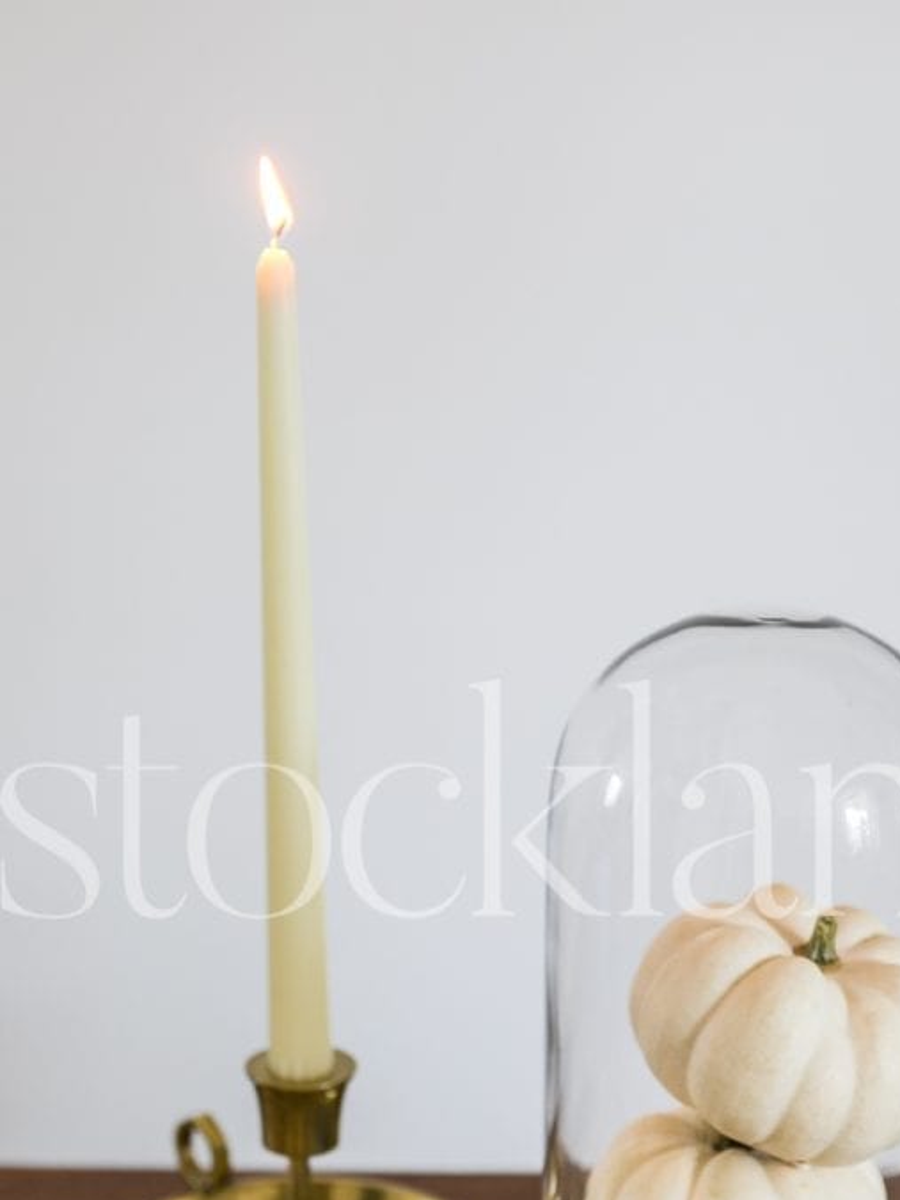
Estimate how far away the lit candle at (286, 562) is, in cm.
122.9
